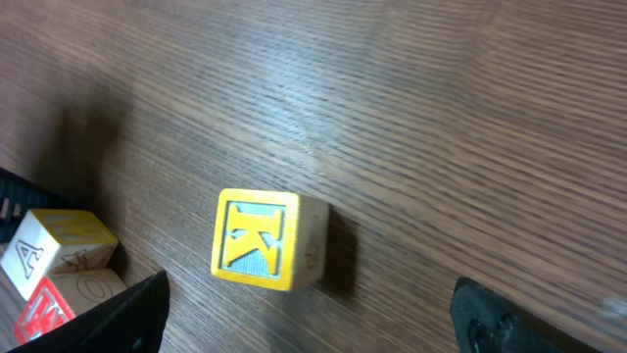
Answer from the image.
Relative to the end effector, the yellow-faced cube @ (270, 222) falls on the left.
The forward offset of the yellow-faced cube @ (270, 222) from the gripper's fingertips along the gripper's axis is 13 mm.
Judging by the wrist camera, the tool tip reaches alignment with the yellow-faced cube @ (270, 222) by moving up.
